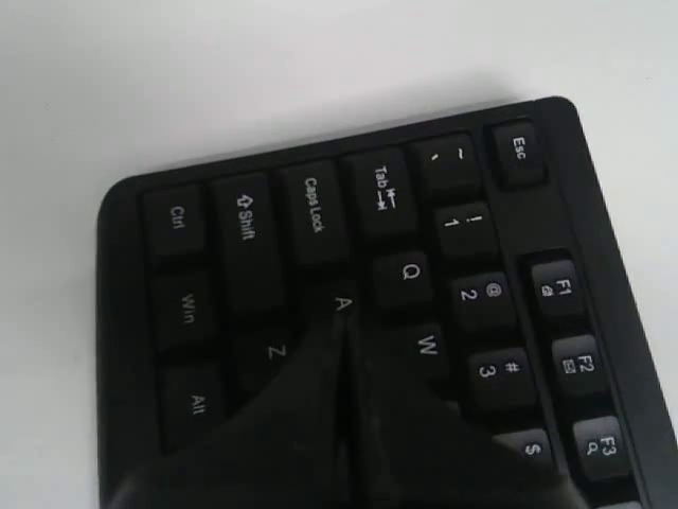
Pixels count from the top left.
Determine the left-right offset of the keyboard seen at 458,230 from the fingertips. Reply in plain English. The side-to-side move that centers the gripper on the keyboard seen at 458,230 is 3.0 cm to the right.
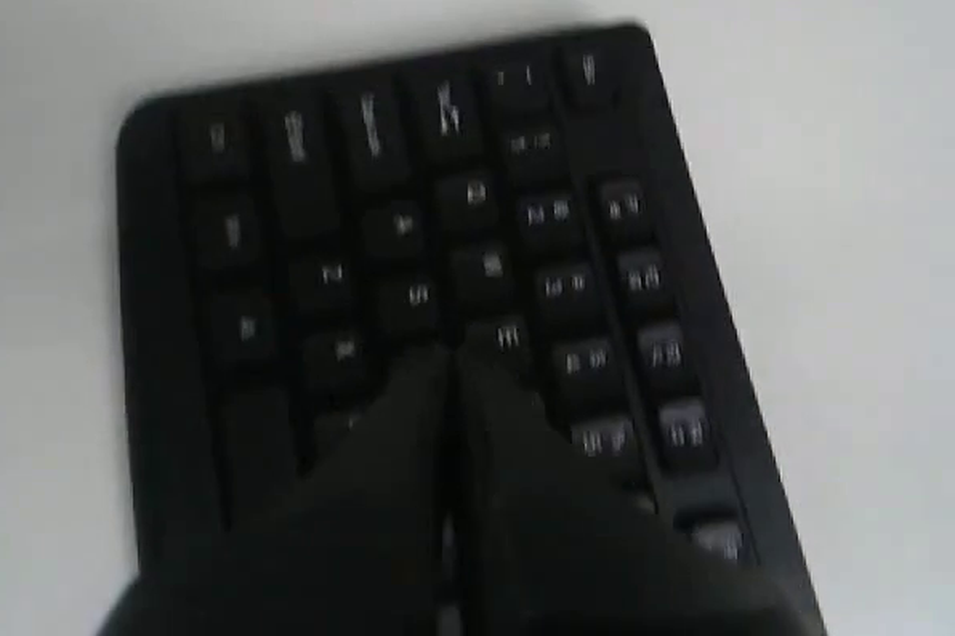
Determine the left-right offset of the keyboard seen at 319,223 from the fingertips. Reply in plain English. The side-to-side move that centers the gripper on the keyboard seen at 319,223 is 3.0 cm to the left.
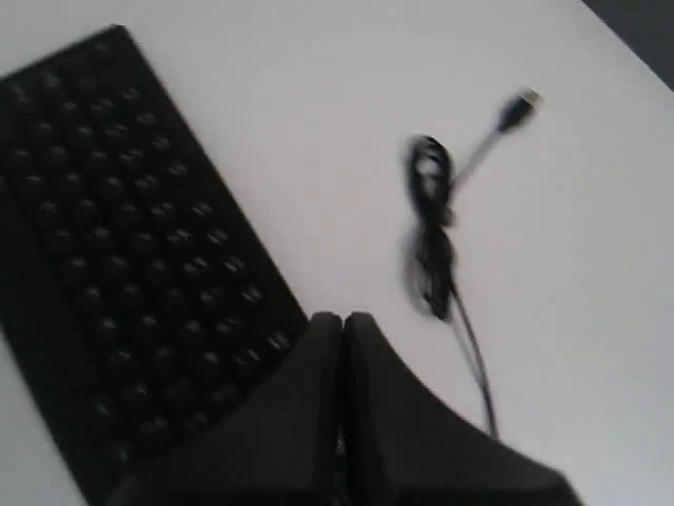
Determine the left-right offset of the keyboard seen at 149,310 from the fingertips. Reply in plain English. The side-to-side move that centers the gripper on the keyboard seen at 149,310 is 10.2 cm to the left.
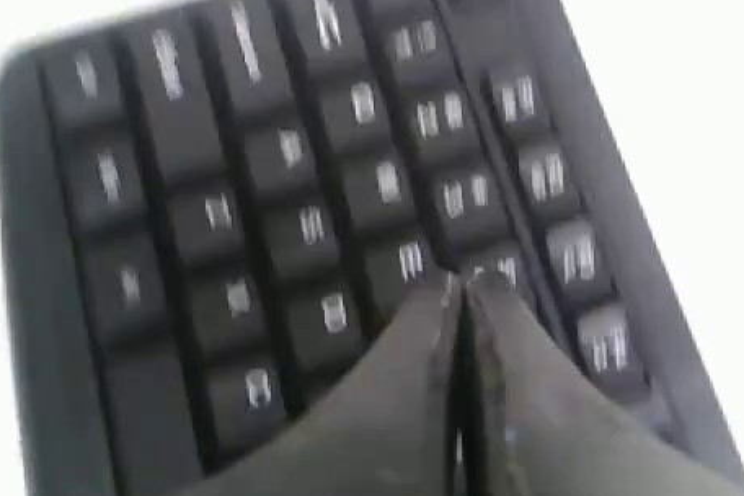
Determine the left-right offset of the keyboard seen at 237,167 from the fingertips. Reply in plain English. The side-to-side move that centers the gripper on the keyboard seen at 237,167 is 4.9 cm to the left.
